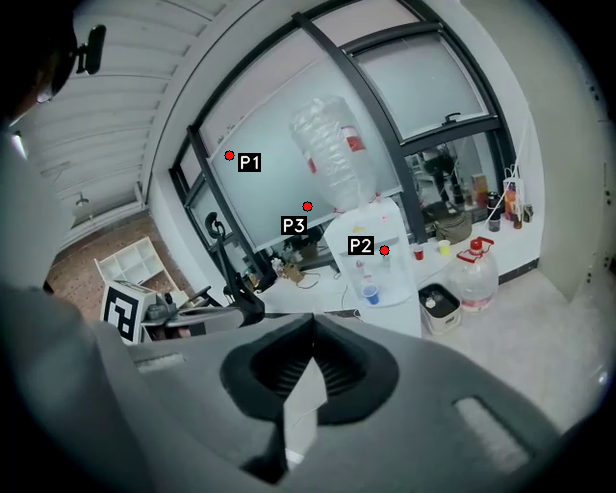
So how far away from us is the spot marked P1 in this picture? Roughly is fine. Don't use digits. one hundred twenty-nine centimetres
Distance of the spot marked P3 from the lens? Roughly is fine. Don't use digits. one hundred twenty-six centimetres
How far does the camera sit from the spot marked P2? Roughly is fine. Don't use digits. fifty-four centimetres
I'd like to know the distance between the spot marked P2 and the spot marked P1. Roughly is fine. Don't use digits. one hundred sixty-eight centimetres
